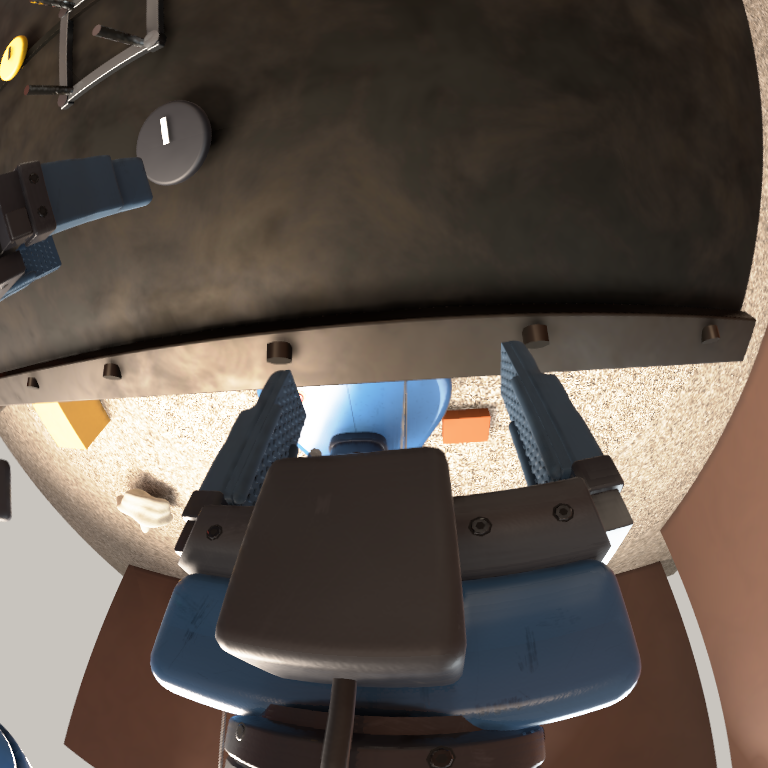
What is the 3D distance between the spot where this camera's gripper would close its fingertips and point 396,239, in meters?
0.154

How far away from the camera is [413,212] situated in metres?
0.248

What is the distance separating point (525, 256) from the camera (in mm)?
262

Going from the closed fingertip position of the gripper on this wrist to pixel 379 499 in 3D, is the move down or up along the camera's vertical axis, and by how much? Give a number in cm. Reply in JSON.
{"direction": "down", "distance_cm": 1.8}

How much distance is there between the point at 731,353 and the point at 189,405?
5.519 ft

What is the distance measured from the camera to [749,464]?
3.586 feet

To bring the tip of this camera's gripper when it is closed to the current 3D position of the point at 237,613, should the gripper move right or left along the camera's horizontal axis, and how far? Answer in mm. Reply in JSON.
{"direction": "left", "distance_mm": 25}

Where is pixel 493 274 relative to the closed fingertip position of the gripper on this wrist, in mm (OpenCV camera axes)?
(86, -91, 115)

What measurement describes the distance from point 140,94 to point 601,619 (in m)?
0.415

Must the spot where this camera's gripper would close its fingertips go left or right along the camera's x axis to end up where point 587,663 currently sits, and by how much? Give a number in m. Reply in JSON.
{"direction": "right", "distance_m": 0.026}

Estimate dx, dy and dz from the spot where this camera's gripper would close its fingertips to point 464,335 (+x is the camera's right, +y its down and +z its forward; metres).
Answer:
(0.060, -0.039, 0.121)

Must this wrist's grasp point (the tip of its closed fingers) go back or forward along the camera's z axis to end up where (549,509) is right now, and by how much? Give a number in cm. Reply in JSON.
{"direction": "back", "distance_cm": 9.5}

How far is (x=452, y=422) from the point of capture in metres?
1.270

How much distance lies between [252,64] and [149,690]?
3.710 meters

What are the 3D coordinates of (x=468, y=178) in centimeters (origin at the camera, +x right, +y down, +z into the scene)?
(6.5, -15.8, 23.0)

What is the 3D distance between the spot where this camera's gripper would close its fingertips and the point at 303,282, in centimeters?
17.0

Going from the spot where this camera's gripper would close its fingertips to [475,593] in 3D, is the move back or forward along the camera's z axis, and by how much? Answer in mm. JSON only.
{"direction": "back", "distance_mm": 107}

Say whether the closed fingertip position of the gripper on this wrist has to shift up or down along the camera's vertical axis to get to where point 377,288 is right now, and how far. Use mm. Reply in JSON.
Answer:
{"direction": "up", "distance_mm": 79}

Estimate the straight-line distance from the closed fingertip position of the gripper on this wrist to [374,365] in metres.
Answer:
0.142

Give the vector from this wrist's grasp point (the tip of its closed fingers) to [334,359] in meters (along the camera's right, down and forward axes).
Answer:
(-0.049, -0.020, 0.139)
